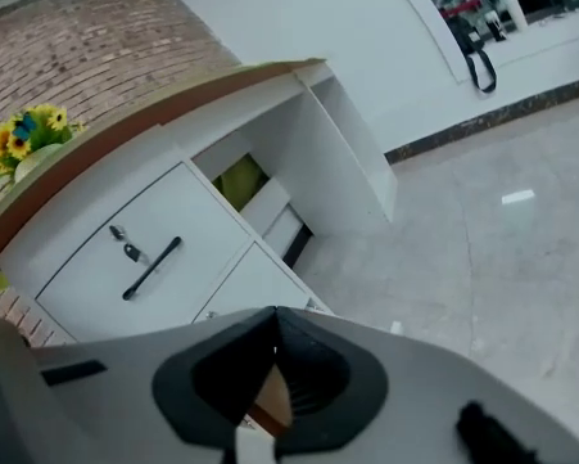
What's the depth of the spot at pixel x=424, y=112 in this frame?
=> 83.4 cm
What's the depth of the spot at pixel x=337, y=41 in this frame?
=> 76.2 cm
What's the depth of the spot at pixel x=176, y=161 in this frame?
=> 27.0 cm
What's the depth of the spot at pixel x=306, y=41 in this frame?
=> 81.8 cm
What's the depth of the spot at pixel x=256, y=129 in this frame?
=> 76.1 cm
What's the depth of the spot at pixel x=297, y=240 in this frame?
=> 108.2 cm
